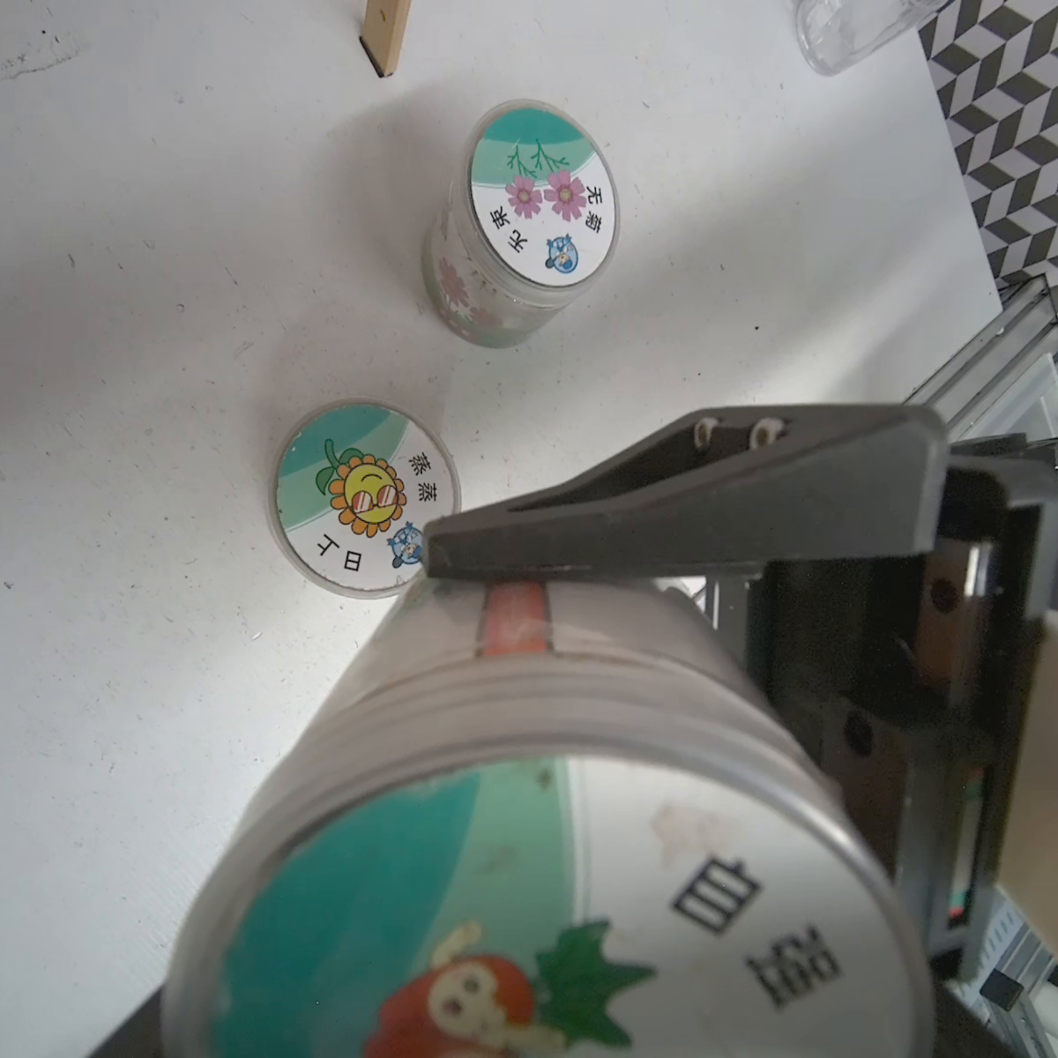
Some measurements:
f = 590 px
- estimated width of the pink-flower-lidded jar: 82 millimeters.
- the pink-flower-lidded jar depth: 284 millimeters.
